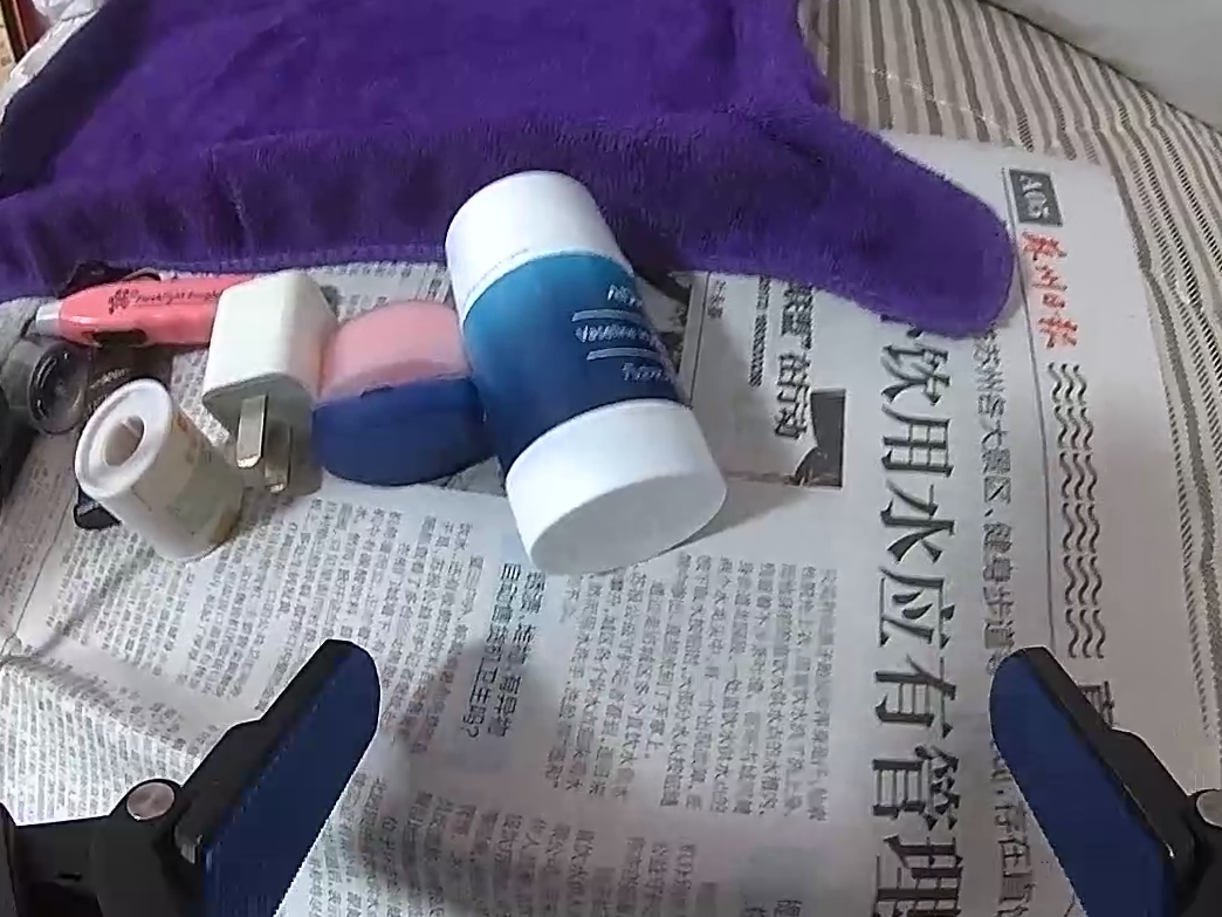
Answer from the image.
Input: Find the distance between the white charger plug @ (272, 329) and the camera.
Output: 133 millimeters
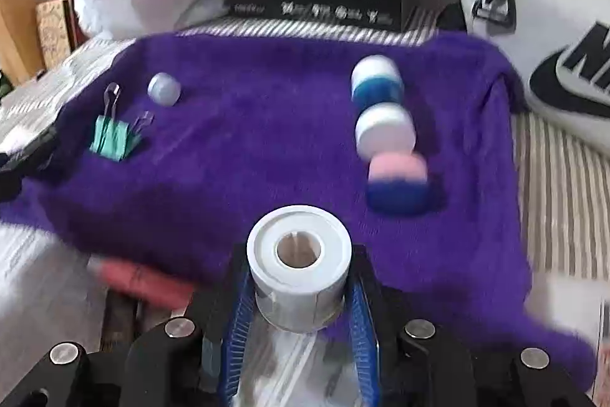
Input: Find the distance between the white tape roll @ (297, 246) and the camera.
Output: 110 millimeters
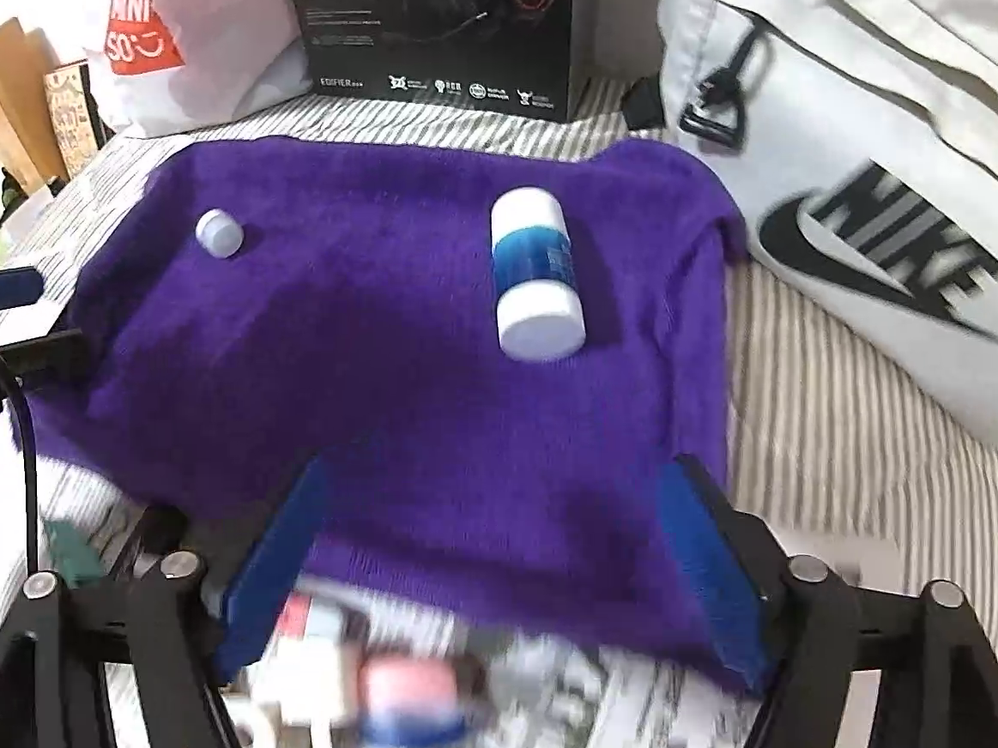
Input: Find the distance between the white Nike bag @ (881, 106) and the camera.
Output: 167 millimeters
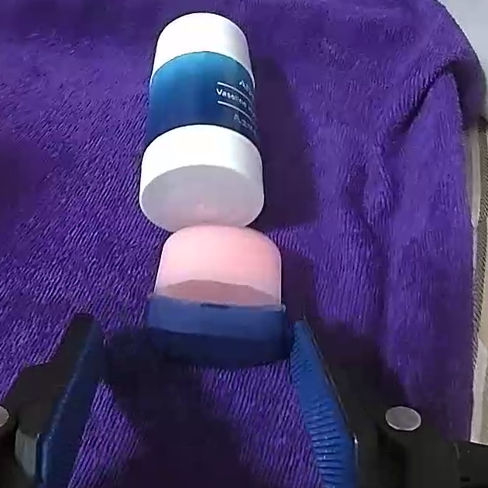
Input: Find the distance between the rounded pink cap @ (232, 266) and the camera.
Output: 122 millimeters
